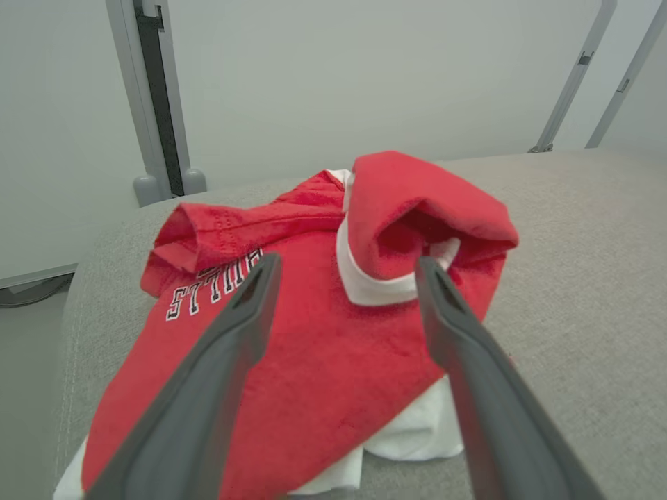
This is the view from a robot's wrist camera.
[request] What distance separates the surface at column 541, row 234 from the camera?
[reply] approx. 34.2cm
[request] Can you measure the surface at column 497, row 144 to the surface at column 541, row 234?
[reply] approx. 73.1cm
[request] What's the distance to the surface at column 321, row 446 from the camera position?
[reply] approx. 12.4cm
